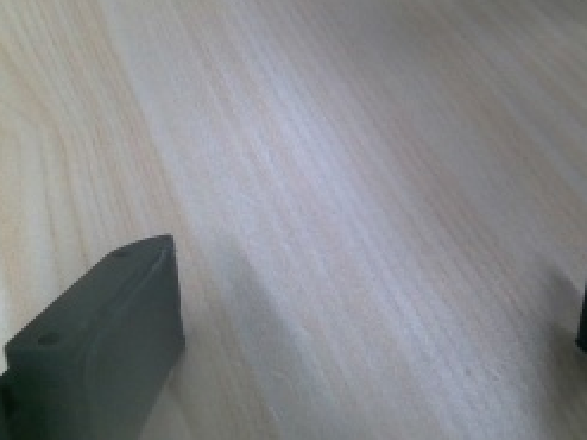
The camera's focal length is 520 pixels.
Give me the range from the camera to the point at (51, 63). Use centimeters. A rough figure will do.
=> 14
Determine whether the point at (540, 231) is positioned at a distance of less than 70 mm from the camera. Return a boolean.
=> False
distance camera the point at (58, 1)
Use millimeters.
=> 156
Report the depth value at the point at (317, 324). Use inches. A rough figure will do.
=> 4
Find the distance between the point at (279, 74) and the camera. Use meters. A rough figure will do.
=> 0.13
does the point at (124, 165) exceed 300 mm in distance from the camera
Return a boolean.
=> False
